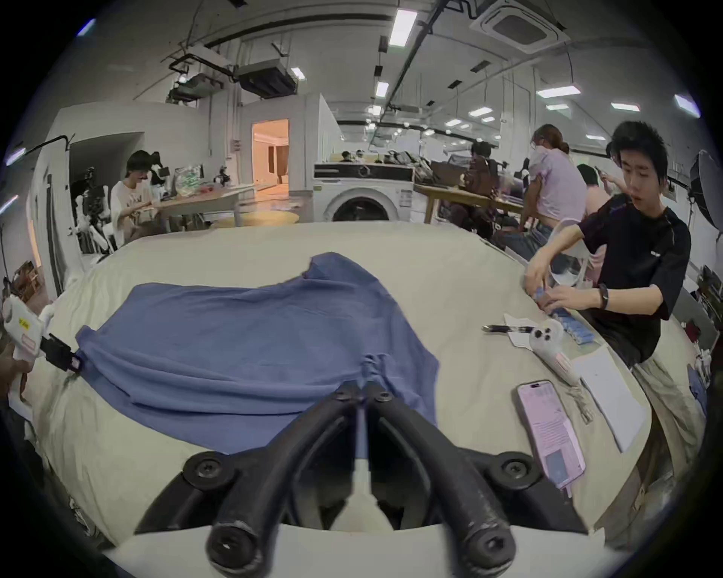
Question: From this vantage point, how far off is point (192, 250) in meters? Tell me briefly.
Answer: I'd say 0.616 m.

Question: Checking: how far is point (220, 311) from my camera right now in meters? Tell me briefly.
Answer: That's 0.328 m.

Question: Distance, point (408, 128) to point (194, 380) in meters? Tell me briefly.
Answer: roughly 8.252 m

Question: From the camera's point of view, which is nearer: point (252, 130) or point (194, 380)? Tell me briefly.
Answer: Point (194, 380) is nearer the lens.

